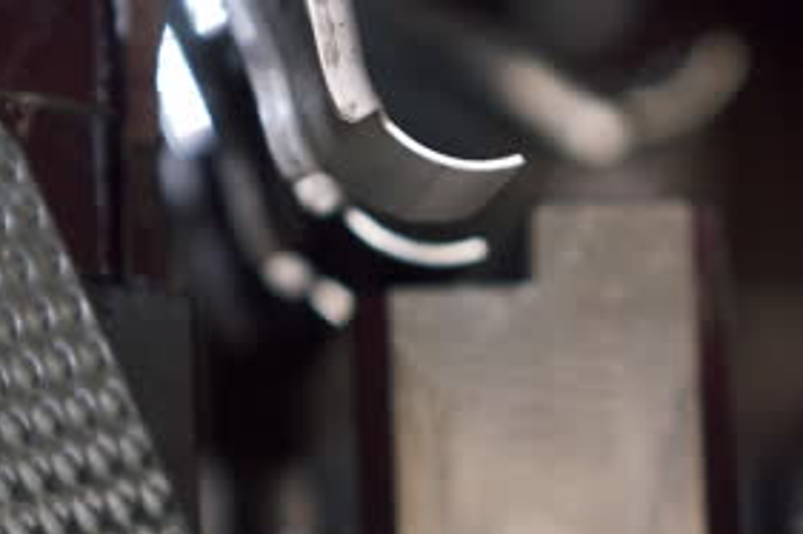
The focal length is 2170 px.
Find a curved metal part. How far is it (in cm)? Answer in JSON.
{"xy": [412, 247], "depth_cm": 71.3}
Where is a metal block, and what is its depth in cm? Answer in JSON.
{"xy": [555, 401], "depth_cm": 64.0}
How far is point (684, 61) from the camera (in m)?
0.72
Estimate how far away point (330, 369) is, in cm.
74.8
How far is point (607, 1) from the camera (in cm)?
71.6
